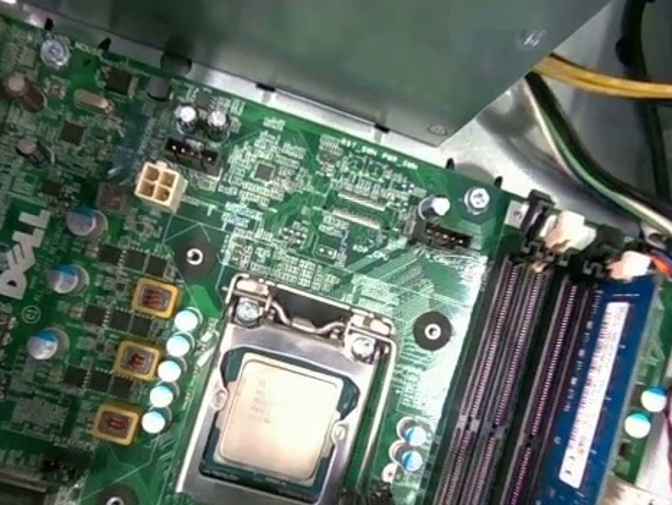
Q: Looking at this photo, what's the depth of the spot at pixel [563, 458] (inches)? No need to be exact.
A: 6 in.
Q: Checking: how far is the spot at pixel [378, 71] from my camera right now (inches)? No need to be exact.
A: 6 in.
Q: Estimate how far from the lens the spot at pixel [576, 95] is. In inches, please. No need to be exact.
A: 8 in.
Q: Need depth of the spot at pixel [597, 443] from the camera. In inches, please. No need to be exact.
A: 6 in.
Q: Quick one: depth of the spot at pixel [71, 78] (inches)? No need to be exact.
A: 7 in.
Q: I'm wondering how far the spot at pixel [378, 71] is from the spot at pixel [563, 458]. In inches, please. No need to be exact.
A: 5 in.
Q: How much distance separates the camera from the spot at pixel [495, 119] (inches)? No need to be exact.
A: 8 in.
